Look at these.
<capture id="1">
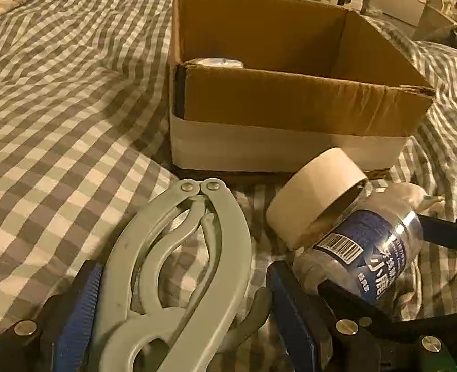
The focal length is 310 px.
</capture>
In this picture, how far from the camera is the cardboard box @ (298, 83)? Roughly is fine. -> 190 mm
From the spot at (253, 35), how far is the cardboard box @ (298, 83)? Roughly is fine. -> 188 mm
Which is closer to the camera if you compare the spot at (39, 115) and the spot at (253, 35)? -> The spot at (39, 115)
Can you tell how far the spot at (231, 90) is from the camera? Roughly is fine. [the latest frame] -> 190 mm
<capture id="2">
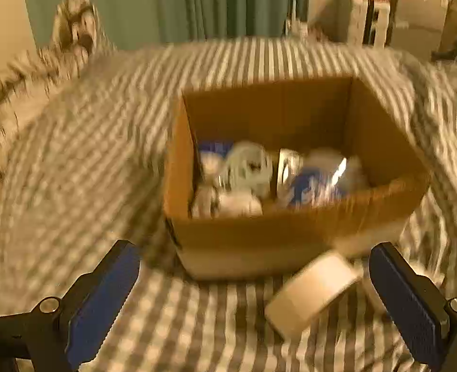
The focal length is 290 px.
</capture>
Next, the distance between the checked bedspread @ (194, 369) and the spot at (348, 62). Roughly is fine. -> 562 mm
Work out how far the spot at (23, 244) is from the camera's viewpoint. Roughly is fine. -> 229 mm
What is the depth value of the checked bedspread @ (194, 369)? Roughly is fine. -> 179 mm
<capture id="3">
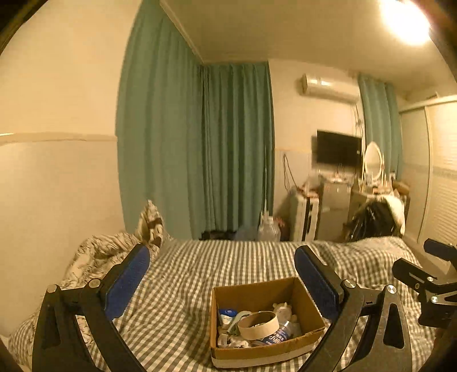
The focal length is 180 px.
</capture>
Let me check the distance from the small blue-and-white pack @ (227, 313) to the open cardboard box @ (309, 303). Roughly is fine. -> 199 mm
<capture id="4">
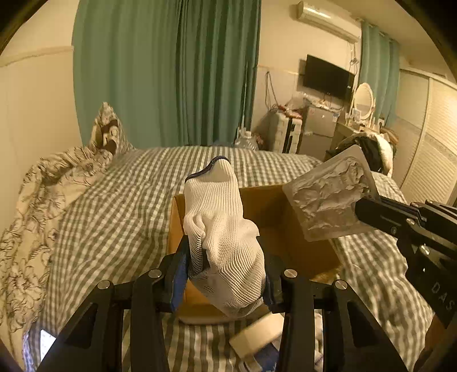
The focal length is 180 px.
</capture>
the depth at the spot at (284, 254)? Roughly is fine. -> 311 mm
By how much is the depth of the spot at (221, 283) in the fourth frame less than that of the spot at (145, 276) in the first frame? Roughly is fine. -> 23 mm
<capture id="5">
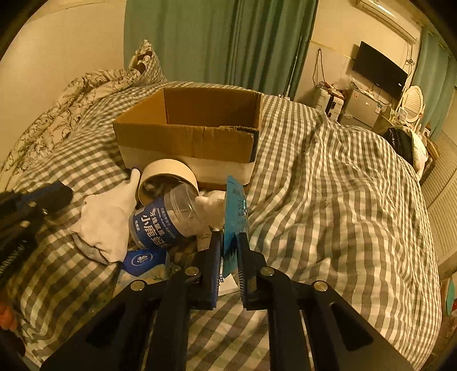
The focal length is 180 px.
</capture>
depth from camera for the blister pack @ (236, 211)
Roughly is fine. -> 135 mm
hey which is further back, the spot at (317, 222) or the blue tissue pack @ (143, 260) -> The spot at (317, 222)
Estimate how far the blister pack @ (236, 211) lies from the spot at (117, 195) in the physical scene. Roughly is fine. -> 142 mm
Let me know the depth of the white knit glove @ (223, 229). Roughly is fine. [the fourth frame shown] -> 103 mm
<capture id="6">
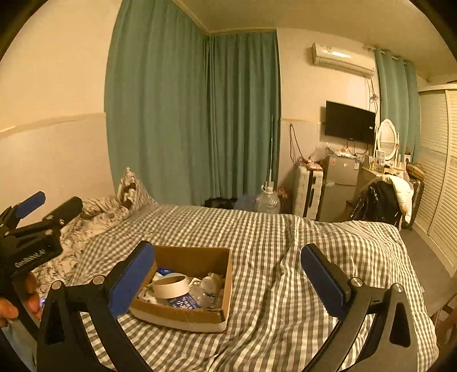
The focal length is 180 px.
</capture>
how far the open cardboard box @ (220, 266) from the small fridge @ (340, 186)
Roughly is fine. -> 1769 mm
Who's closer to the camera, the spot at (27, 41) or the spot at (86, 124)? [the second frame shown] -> The spot at (86, 124)
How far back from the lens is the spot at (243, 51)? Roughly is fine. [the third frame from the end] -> 1555 mm
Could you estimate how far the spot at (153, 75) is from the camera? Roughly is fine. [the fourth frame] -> 1149 mm
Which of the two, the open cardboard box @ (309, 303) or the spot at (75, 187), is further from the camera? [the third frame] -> The spot at (75, 187)
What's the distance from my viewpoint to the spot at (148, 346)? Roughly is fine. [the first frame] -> 89 mm
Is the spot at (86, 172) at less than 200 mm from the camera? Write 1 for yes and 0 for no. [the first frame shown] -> 1
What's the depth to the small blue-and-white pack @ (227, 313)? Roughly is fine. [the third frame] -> 369 mm
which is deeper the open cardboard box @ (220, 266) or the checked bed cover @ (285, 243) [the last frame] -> The checked bed cover
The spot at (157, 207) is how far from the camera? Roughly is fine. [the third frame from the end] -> 390 mm
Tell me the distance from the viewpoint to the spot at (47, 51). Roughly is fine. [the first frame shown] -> 285 mm
